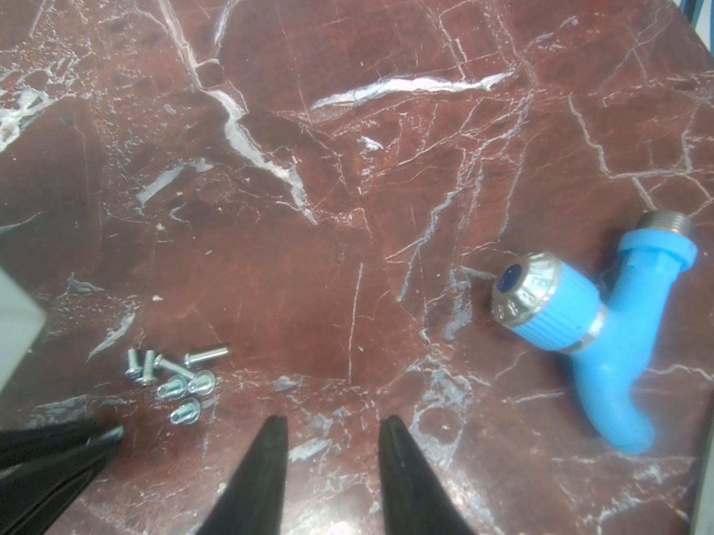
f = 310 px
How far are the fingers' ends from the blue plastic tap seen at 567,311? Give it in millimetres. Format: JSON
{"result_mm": 111}
